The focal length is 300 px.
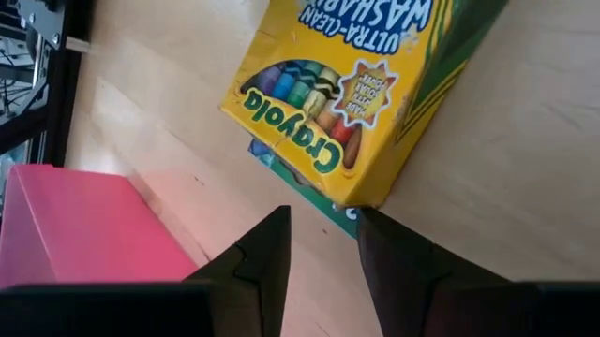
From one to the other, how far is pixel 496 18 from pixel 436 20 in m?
0.023

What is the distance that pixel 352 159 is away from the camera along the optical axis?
9.0cm

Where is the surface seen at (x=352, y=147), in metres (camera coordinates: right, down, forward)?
(0.016, -0.006, 0.091)

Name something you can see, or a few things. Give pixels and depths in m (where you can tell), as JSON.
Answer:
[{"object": "yellow Crayola crayon box", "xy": [361, 89], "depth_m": 0.093}, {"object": "green box", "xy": [301, 188]}]

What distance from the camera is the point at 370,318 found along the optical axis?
11.2 cm

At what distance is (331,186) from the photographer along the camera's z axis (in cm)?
9.2

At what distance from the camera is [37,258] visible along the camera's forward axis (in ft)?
0.790

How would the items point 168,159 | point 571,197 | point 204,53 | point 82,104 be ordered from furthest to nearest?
point 82,104 > point 168,159 > point 204,53 > point 571,197

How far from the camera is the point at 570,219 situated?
0.080 m

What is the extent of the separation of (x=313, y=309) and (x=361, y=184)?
0.067 meters

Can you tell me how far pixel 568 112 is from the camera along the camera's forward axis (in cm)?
8.0

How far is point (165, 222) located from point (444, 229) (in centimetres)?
16.6

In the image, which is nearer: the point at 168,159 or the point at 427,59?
the point at 427,59

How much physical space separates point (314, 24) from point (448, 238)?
0.087 meters

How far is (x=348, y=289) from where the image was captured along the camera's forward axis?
11.8 cm

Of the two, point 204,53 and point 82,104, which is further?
point 82,104

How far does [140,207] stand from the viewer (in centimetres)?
21.4

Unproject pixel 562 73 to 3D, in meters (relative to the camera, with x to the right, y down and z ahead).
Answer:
(0.071, -0.025, 0.081)
